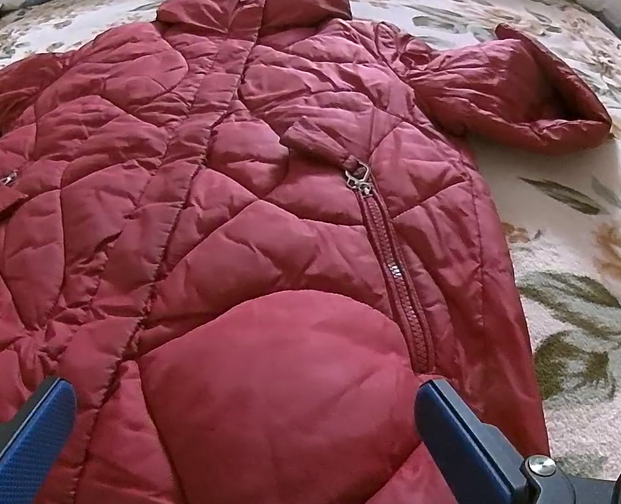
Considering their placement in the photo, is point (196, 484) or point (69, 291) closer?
point (196, 484)

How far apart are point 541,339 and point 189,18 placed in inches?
19.84

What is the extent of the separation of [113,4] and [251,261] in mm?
734

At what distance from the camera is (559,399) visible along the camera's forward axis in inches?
7.87

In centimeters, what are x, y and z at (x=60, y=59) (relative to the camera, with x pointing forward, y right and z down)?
(40.4, -30.8, -25.5)

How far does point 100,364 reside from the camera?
176mm

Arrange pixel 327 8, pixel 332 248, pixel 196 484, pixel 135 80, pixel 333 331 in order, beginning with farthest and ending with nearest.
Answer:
pixel 327 8, pixel 135 80, pixel 332 248, pixel 333 331, pixel 196 484

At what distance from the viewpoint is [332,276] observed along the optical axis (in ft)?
0.729

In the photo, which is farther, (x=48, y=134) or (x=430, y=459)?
(x=48, y=134)

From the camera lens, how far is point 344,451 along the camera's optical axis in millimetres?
150

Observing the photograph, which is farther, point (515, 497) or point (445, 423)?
point (445, 423)

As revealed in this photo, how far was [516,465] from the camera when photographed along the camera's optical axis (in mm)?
76

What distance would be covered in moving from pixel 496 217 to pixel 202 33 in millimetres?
393

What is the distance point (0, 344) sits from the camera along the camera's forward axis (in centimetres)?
17.6

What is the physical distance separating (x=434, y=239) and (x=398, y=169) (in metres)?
0.066

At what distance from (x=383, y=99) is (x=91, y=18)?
0.617m

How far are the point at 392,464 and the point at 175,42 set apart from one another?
46.9 cm

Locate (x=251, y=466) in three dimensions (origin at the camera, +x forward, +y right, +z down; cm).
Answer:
(14.6, -2.1, 8.7)

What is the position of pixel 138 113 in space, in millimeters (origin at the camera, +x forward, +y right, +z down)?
(324, -150, -127)

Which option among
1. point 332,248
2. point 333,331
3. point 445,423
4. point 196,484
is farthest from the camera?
point 332,248

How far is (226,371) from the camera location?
0.171 metres

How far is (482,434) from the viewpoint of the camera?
88mm

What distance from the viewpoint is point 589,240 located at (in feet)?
0.901
